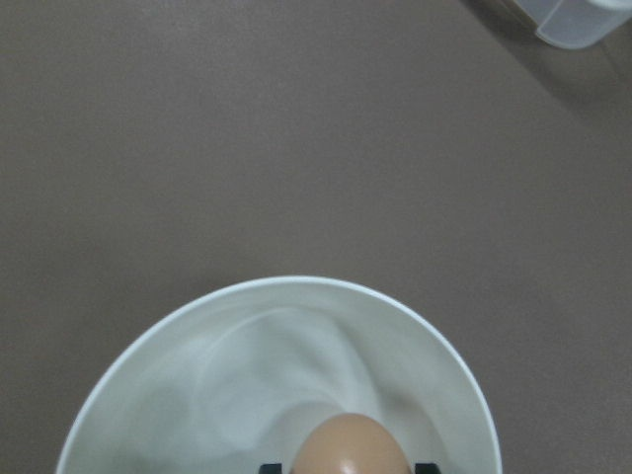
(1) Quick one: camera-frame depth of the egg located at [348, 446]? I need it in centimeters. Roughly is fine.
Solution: The distance between the lens and the egg located at [348, 446] is 15 centimeters.
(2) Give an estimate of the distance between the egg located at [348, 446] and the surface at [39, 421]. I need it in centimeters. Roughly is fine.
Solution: The estimated distance from the surface at [39, 421] to the egg located at [348, 446] is 11 centimeters.
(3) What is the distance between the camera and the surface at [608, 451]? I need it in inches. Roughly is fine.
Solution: The distance between the lens and the surface at [608, 451] is 7 inches.
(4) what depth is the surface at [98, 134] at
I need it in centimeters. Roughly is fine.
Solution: The surface at [98, 134] has a depth from the camera of 18 centimeters.
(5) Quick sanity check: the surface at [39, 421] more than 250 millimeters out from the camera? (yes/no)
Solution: no
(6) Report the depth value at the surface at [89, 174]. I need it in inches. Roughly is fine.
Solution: Relative to the camera, the surface at [89, 174] sits at a depth of 7 inches.
